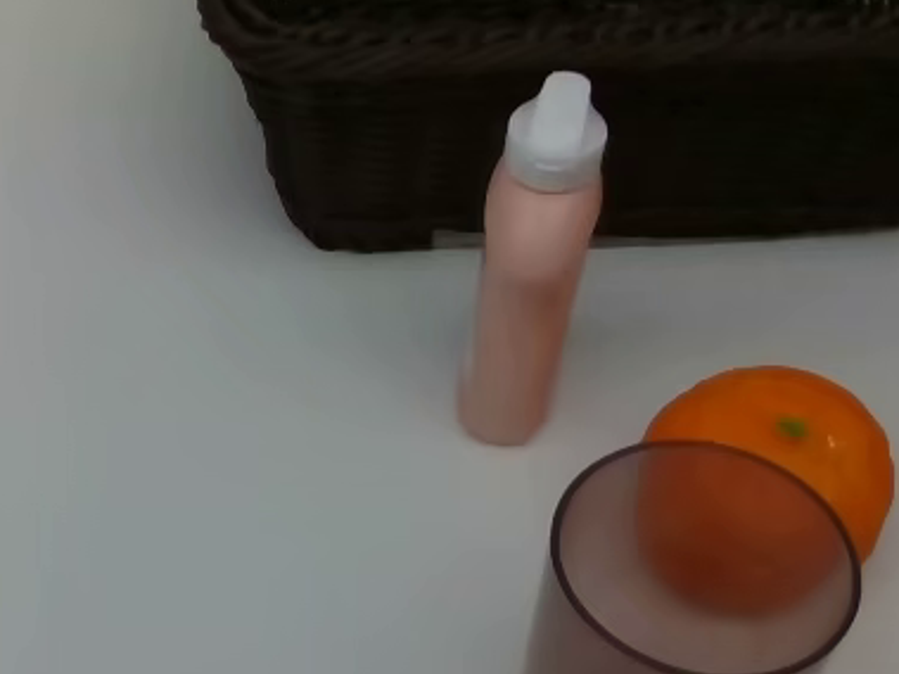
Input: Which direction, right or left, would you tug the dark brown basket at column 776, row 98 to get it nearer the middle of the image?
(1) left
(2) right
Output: (1) left
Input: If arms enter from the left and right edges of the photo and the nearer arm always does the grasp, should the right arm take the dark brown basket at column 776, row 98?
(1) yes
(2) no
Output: (1) yes
